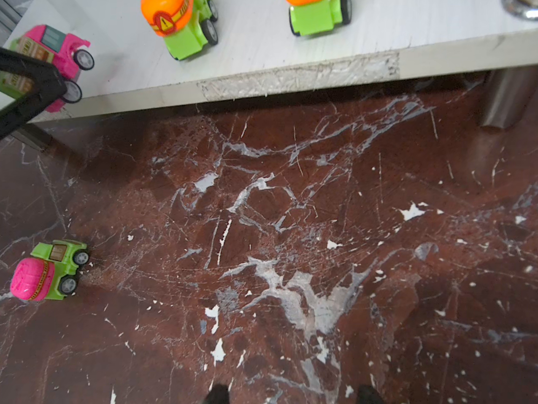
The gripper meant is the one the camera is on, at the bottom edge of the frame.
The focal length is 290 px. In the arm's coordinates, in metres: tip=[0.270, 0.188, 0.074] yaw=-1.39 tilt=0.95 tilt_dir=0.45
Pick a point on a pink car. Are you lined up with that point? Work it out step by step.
Pink car: pixel (44, 44)
Going straight down, the gripper lands at: (329, 390)
Error right in the picture ≈ -0.132 m
Error up in the picture ≈ 0.174 m
Picture right, in the arm's axes = (cos(yaw), sin(yaw)) = (cos(-1.39), sin(-1.39)) = (0.180, -0.984)
Picture up, in the arm's axes = (-sin(yaw), cos(yaw)) = (0.984, 0.180)
Move = error right × picture right + error up × picture up = -0.132 × (0.180, -0.984) + 0.174 × (0.984, 0.180) = (0.147, 0.161) m
New position = tip + move = (0.270, 0.188) + (0.147, 0.161) = (0.417, 0.349) m
Length of the move = √(0.147² + 0.161²) = 0.218 m
Lined up (within 0.02 m)? 0.218 ≥ 0.02, so no
